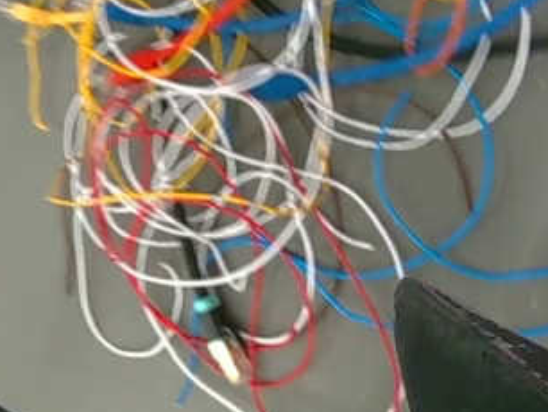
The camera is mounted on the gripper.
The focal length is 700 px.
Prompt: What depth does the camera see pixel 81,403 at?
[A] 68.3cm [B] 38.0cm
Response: [B]

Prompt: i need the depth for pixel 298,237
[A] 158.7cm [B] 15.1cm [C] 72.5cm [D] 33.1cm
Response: [D]

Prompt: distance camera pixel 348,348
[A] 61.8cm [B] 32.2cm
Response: [B]

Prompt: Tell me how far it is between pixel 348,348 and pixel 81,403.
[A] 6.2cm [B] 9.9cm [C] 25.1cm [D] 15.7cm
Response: [D]

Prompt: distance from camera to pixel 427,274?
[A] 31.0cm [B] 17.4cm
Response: [A]

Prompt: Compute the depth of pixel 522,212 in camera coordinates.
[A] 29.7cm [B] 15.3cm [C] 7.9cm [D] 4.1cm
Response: [A]

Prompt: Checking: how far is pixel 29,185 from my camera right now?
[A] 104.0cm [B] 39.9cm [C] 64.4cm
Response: [B]

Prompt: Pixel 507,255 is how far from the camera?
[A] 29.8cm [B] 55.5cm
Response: [A]

